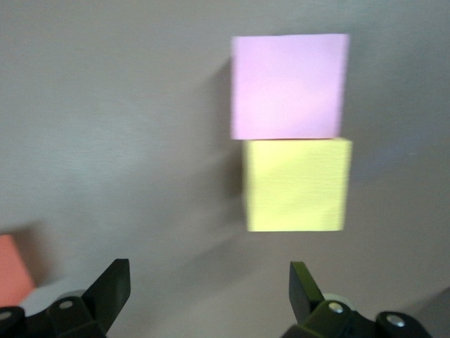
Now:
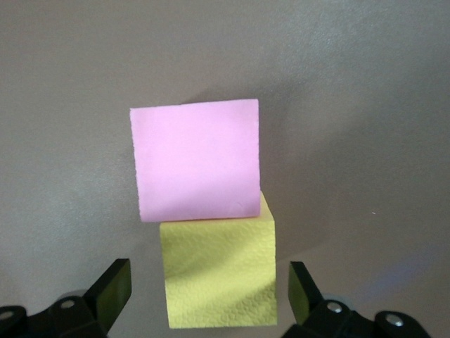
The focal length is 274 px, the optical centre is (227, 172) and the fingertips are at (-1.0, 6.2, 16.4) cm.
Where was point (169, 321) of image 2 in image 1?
[251, 226]
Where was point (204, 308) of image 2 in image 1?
[282, 216]
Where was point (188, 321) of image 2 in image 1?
[267, 226]
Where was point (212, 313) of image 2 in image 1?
[288, 219]
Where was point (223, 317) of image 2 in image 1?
[297, 224]
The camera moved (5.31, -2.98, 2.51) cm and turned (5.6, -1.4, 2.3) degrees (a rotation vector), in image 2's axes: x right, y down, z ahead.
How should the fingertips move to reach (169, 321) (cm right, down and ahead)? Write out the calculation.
In image 1: (251, 226)
Lens distortion: small
Corrected for the turn = (251, 226) rotated by (-5.6, 1.4, -2.3) degrees = (261, 253)
Disparity in x = 261 − 169 = 92 px
Pixels from centre = 261 − 227 = 34 px
Depth = (focal length × move right − pixels from centre × move ahead) ÷ disparity = (274 × 5.31 − 34 × 2.51) ÷ 92 = (1454.94 − 85.34) ÷ 92 = 1369.6 ÷ 92 = 14.9 cm
Right of the camera ≈ -3.1 cm
Down from the camera ≈ 8.3 cm
Offset = (right, down, depth) − fingertips = (-3.1, 8.3, 14.9) − (-1.0, 6.2, 16.4) = (-2.1, 2.1, -1.5) cm
Would closing now pinch that exact spot? maybe
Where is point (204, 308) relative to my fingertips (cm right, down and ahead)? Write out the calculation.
In image 1: (282, 216)
Lens distortion: small
Corrected for the turn = (282, 216) rotated by (-5.6, 1.4, -2.3) degrees = (293, 242)
Disparity in x = 293 − 204 = 89 px
Pixels from centre = 293 − 227 = 66 px
Depth = (focal length × move right − pixels from centre × move ahead) ÷ disparity = (274 × 5.31 − 66 × 2.51) ÷ 89 = (1454.94 − 165.66) ÷ 89 = 1289.28 ÷ 89 = 14.5 cm
Right of the camera ≈ -1.2 cm
Down from the camera ≈ 7.4 cm
Offset = (right, down, depth) − fingertips = (-1.2, 7.4, 14.5) − (-1.0, 6.2, 16.4) = (-0.2, 1.2, -1.9) cm
Would closing now pinch that exact spot? yes
